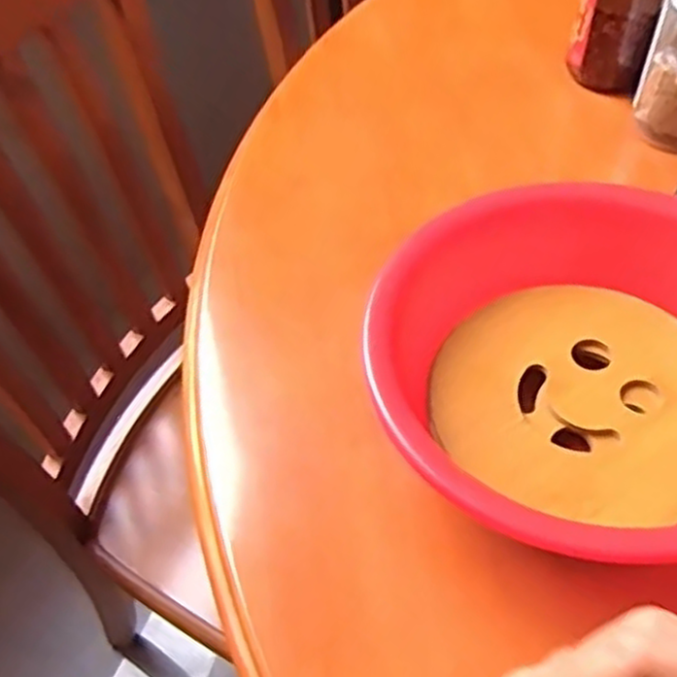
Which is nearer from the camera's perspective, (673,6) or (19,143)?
(673,6)

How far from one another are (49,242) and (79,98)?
0.436 ft

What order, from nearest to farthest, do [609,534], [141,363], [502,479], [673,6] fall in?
[609,534], [502,479], [673,6], [141,363]

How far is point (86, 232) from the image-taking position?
764 millimetres

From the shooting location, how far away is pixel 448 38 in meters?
0.706

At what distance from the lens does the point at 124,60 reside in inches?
29.11

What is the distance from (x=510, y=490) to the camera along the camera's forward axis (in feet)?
1.260

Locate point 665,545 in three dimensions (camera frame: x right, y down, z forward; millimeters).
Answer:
(138, 88, 312)

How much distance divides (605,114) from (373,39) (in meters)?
0.211

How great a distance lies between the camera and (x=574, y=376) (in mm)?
429

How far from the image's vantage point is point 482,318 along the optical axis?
0.447 metres

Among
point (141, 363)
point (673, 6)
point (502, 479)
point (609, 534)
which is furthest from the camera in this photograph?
point (141, 363)

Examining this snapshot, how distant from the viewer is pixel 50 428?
0.752m

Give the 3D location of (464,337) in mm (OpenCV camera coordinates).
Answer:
(72, 1, 438)

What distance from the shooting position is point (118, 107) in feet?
2.476

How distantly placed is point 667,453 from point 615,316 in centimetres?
8.9

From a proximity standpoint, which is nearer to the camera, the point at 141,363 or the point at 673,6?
the point at 673,6

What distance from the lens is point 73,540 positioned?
0.752m

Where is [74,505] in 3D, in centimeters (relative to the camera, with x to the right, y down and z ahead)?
(-27.0, 17.2, 75.1)

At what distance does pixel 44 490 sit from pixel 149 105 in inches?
15.53

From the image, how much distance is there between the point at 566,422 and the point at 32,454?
524 millimetres

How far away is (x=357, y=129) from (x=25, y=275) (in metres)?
0.341

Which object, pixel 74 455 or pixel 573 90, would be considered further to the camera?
pixel 74 455
